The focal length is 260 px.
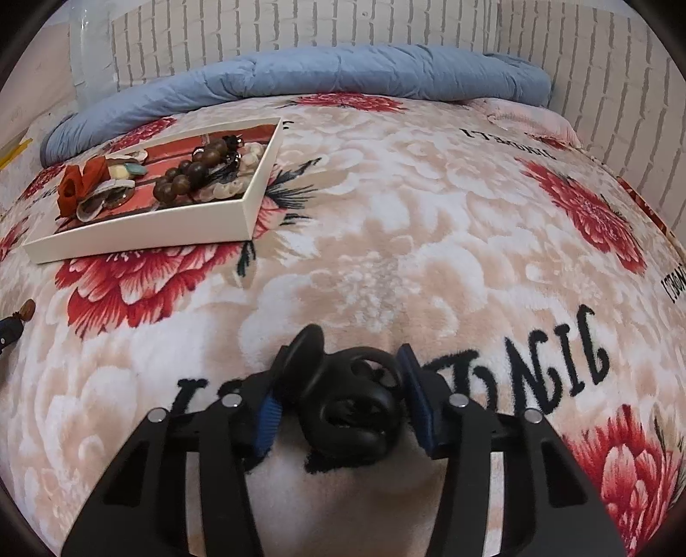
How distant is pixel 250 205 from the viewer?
17.2cm

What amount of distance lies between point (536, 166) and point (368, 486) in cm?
51.0

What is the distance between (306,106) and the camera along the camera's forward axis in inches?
17.74

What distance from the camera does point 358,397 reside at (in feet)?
0.286

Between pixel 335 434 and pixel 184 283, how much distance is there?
0.458 ft

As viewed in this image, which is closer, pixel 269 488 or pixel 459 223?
pixel 269 488

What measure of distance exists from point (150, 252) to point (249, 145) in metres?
0.134

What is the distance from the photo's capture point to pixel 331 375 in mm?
95

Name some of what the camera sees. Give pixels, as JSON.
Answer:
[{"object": "brick-pattern wall", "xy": [343, 38]}]

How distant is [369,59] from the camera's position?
562mm

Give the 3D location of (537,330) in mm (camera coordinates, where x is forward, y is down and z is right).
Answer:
(130, 31, 120)

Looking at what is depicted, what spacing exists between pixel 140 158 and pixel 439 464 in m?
0.487

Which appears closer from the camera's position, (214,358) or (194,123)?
(214,358)

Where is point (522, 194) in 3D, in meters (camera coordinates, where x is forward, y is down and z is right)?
(0.250, -0.103, 0.212)

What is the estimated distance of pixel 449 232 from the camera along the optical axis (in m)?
0.187

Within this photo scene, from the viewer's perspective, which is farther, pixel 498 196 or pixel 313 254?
pixel 498 196

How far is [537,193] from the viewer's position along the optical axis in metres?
0.263

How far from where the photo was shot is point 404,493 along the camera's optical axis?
0.265ft
